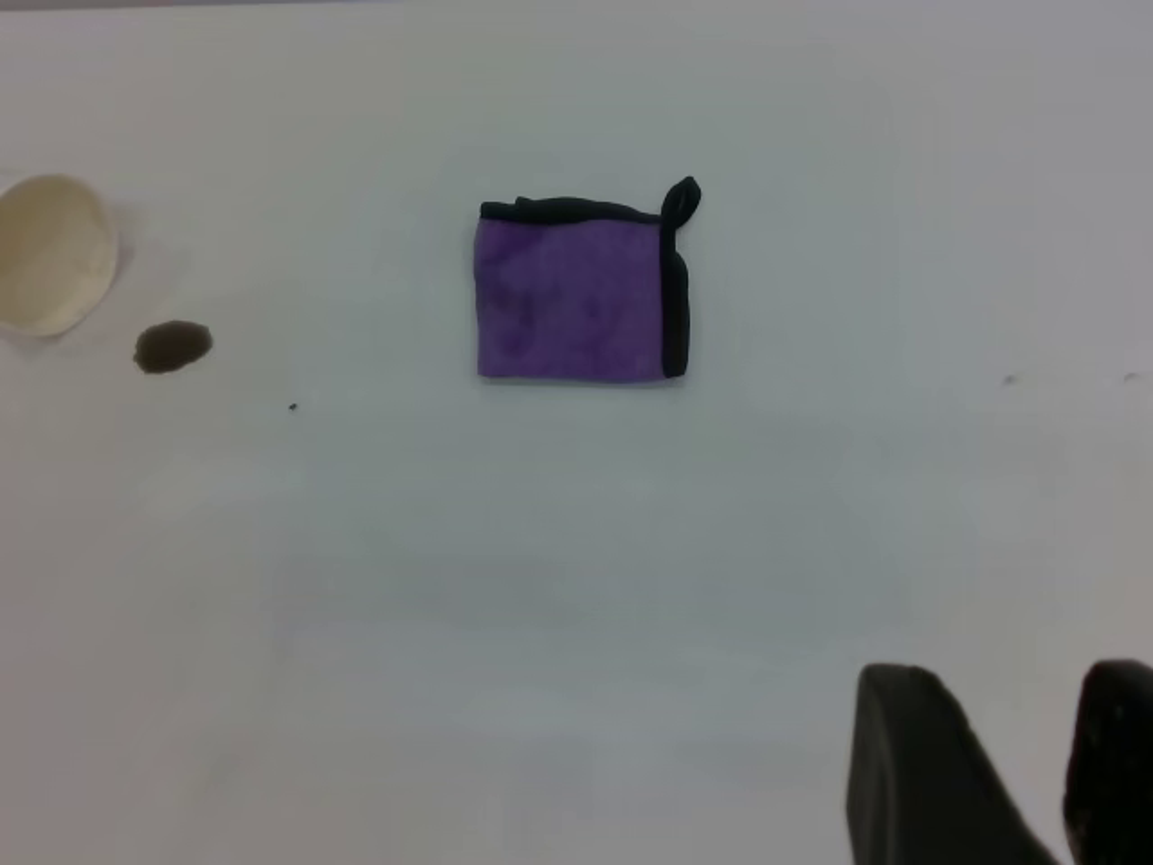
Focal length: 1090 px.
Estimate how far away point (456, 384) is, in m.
0.581
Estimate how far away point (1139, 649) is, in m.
0.488
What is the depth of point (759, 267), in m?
0.611
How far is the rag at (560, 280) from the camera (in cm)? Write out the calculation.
Real span ≈ 11.8 cm
Edges: (474, 280), (687, 280)
Span in pixels = 687 − 474 = 213 px
Distance = focal length × real span ÷ span in pixels = 1090 × 11.8 ÷ 213 = 60.4 cm
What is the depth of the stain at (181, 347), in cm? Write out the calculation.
Real span ≈ 4.2 cm
Edges: (136, 347), (211, 347)
Span in pixels = 211 − 136 = 75 px
Distance = focal length × real span ÷ span in pixels = 1090 × 4.2 ÷ 75 = 61.0 cm
